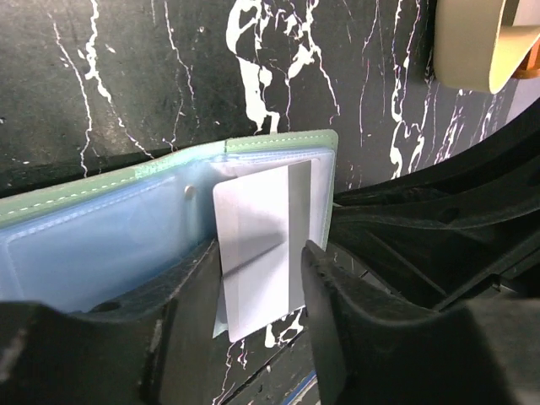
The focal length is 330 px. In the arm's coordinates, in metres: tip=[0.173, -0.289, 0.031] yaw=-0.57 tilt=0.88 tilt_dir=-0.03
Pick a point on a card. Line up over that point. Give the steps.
Card: pixel (254, 257)
Where the gripper would land: (259, 246)
Gap right in the image: about -0.004 m
Gap up in the image: about -0.004 m
Image right, in the arm's axes = (cos(yaw), sin(yaw)) = (cos(-0.57), sin(-0.57)) = (0.842, -0.540)
Image up, in the arm's axes = (-sin(yaw), cos(yaw)) = (0.540, 0.842)
Move = gap right * image right + gap up * image up = -0.004 * (0.842, -0.540) + (-0.004) * (0.540, 0.842) = (-0.006, -0.001) m
Target = tip + move = (0.173, -0.289) + (-0.006, -0.001) = (0.167, -0.290) m
Length of the move = sqrt((-0.006)^2 + (-0.001)^2) = 0.006 m
Lined up already (within 0.02 m)? 0.006 < 0.02, so yes
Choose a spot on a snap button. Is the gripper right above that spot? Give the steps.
Snap button: pixel (187, 192)
Where the gripper would land: (259, 246)
Gap right in the image: about -0.027 m
Gap up in the image: about 0.033 m
Image right, in the arm's axes = (cos(yaw), sin(yaw)) = (cos(-0.57), sin(-0.57)) = (0.842, -0.540)
Image up, in the arm's axes = (-sin(yaw), cos(yaw)) = (0.540, 0.842)
Move = gap right * image right + gap up * image up = -0.027 * (0.842, -0.540) + 0.033 * (0.540, 0.842) = (-0.005, 0.042) m
Target = tip + move = (0.173, -0.289) + (-0.005, 0.042) = (0.168, -0.247) m
Length of the move = sqrt((-0.005)^2 + 0.042^2) = 0.042 m
Lined up (within 0.02 m)? 0.042 >= 0.02, so no
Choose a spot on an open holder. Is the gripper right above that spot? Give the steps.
Open holder: pixel (110, 223)
Where the gripper would land: (259, 246)
Gap right in the image: about -0.057 m
Gap up in the image: about 0.033 m
Image right, in the arm's axes = (cos(yaw), sin(yaw)) = (cos(-0.57), sin(-0.57)) = (0.842, -0.540)
Image up, in the arm's axes = (-sin(yaw), cos(yaw)) = (0.540, 0.842)
Move = gap right * image right + gap up * image up = -0.057 * (0.842, -0.540) + 0.033 * (0.540, 0.842) = (-0.030, 0.059) m
Target = tip + move = (0.173, -0.289) + (-0.030, 0.059) = (0.143, -0.230) m
Length of the move = sqrt((-0.030)^2 + 0.059^2) = 0.066 m
Lined up (within 0.02 m)? 0.066 >= 0.02, so no
